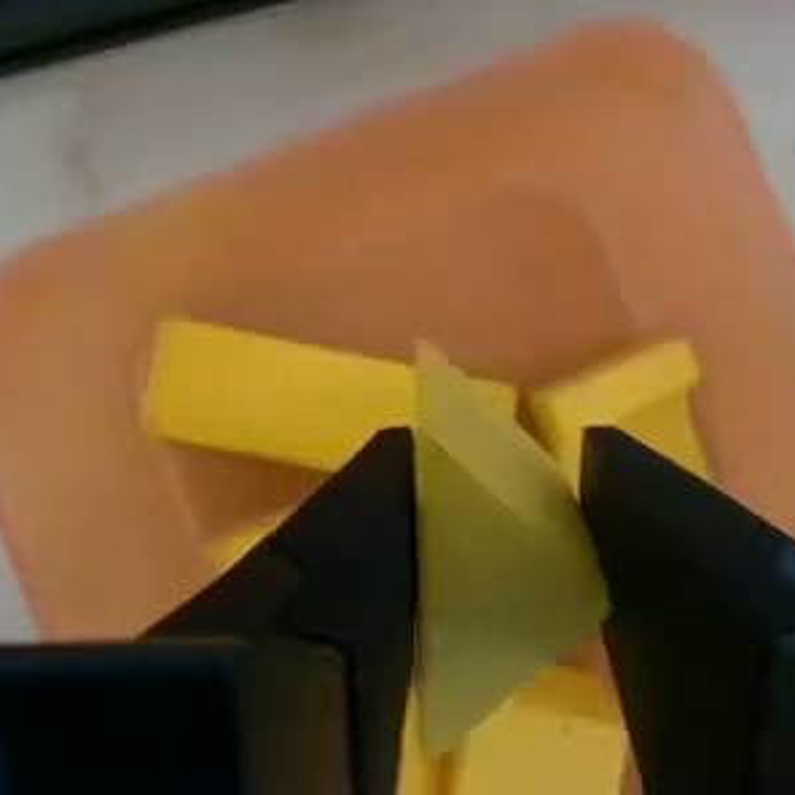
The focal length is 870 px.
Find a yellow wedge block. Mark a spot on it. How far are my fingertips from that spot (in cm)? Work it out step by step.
Where the fingertips would meet: pixel (495, 473), depth ≈ 11.0 cm
Yellow wedge block: pixel (264, 396), depth ≈ 17.3 cm
Ahead = object depth − fingertip depth = 17.3 − 11.0 = 6.3 cm
Right of the fingertips ≈ -4.0 cm
Down from the fingertips ≈ -0.4 cm
Total distance = √(ahead² + right² + down²) = √(6.3² + (-4.0)² + (-0.4)²) = 7.5 cm
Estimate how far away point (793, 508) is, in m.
0.196
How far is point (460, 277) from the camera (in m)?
0.197
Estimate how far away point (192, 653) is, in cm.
3.6
